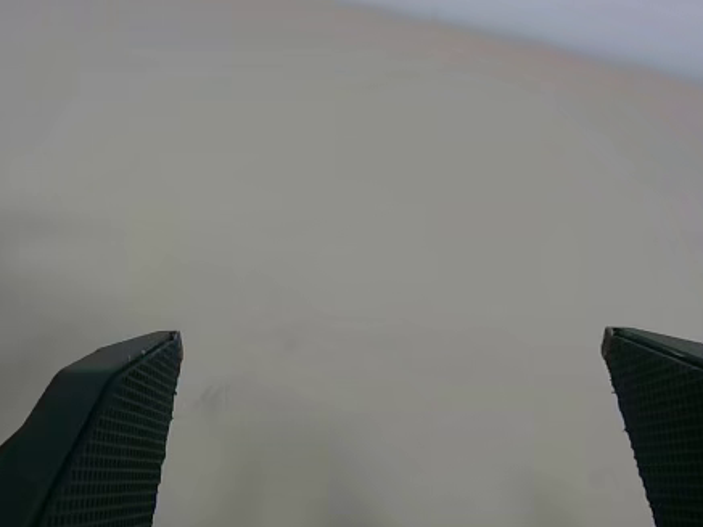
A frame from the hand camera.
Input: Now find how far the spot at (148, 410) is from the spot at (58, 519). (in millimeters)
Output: 29 millimeters
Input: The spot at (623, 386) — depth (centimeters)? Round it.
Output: 10 centimeters
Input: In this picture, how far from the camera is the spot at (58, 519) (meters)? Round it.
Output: 0.06 meters
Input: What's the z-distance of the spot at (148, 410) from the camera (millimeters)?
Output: 88 millimeters
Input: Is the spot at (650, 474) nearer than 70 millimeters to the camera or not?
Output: no
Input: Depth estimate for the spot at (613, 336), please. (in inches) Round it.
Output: 4 inches
